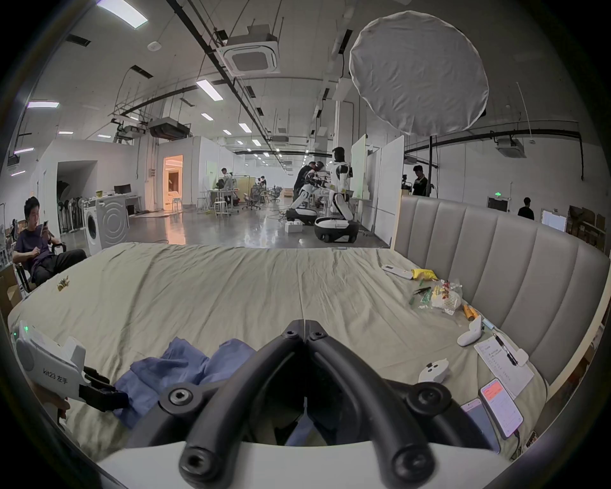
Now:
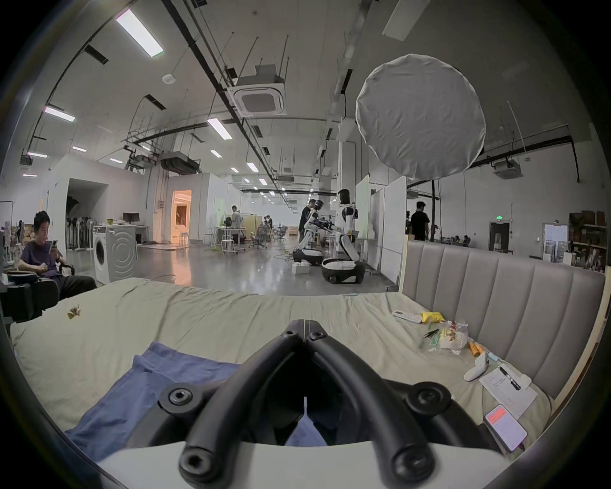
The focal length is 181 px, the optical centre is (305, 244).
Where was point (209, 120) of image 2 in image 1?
[198, 83]
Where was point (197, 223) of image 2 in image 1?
[189, 188]
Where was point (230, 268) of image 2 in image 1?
[224, 230]
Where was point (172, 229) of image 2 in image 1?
[164, 196]
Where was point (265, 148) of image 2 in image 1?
[258, 108]
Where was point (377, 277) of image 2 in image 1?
[371, 238]
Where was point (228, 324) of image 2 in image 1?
[210, 275]
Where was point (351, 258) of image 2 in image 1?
[344, 217]
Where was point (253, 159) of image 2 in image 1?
[246, 120]
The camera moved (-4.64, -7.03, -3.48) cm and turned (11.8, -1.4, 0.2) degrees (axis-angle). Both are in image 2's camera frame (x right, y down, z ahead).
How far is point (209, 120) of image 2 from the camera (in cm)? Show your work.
Match in image 1: (198, 83)
Lens distortion: too large to triangulate
Depth ≈ 329.7 cm
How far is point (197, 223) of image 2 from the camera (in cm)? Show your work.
Match in image 1: (189, 188)
Lens distortion: too large to triangulate
Depth ≈ 633.4 cm
